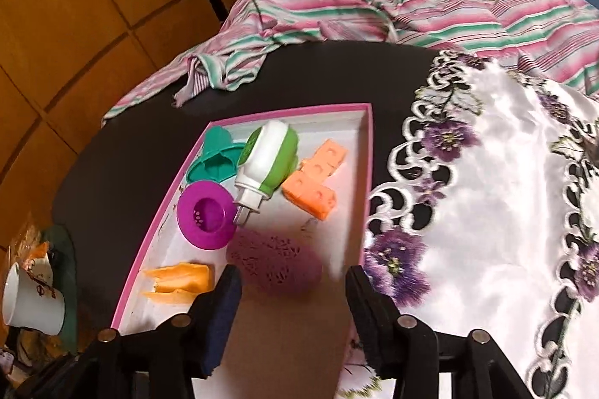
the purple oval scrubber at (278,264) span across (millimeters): 37
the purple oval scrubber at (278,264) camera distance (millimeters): 156
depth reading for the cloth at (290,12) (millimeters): 453
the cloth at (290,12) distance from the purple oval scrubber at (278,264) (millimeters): 538
